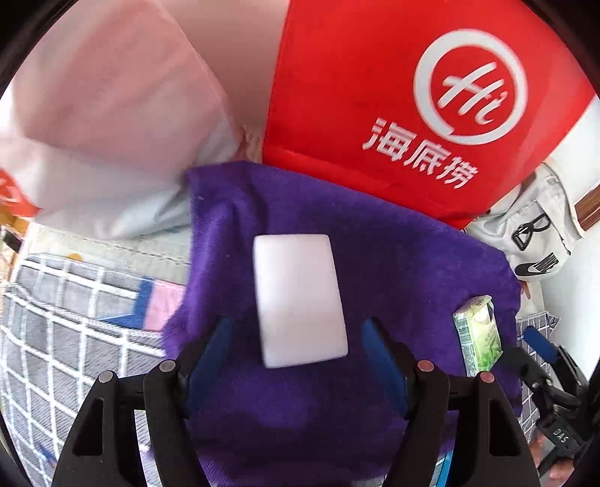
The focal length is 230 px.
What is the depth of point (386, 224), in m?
0.182
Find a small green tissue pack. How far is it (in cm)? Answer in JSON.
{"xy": [473, 320], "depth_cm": 16.7}
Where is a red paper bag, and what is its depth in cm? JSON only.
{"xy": [428, 107], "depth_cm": 9.7}
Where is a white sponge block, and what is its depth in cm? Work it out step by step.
Location: (299, 303)
Edge pixels: (292, 234), (306, 363)
Size in the image = √((306 - 292)² + (363 - 234)²) = 130 px
Actual size ≈ 7.8 cm
Distance from the camera = focal length · actual size / size in the image = 230 · 7.8 / 130 = 13.8 cm
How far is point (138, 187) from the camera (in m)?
0.103
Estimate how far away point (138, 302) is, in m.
0.135
